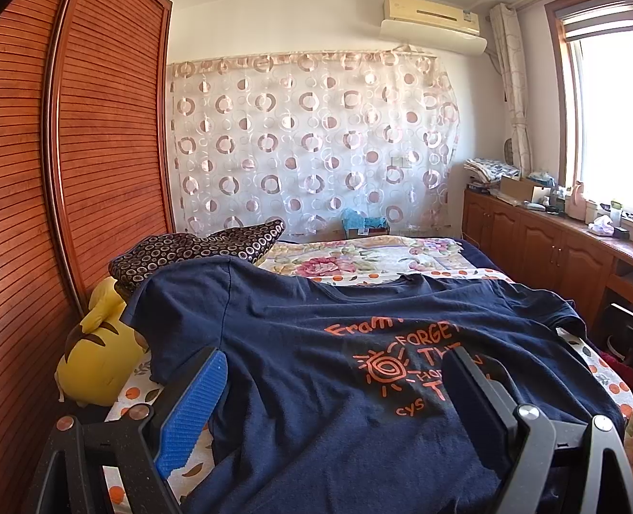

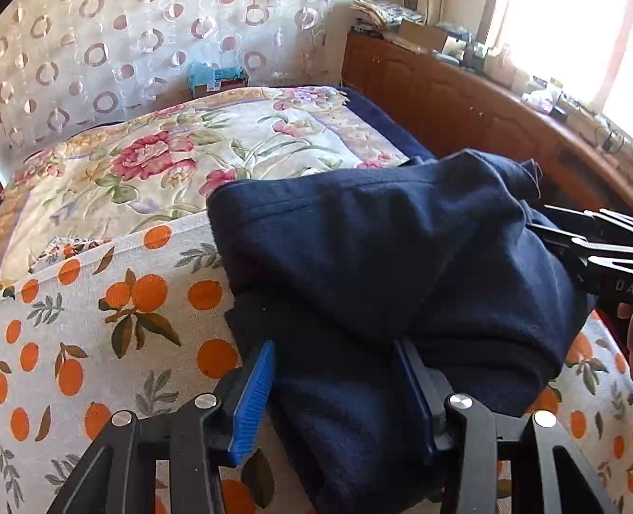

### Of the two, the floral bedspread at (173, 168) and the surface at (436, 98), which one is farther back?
The surface at (436, 98).

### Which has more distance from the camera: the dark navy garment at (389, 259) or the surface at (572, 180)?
The surface at (572, 180).

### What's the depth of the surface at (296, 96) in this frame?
106.6 centimetres.

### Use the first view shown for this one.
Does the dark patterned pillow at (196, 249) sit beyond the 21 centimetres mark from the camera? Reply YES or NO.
YES.

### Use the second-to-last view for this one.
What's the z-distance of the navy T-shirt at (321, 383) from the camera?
31.1 centimetres.

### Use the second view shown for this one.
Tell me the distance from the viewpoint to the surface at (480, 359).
10.4 centimetres.

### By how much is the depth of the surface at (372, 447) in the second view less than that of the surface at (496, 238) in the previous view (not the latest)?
174.1 centimetres.

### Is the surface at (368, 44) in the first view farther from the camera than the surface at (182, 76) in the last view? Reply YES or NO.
YES.

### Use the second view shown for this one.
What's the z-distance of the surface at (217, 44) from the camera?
132.8 centimetres.

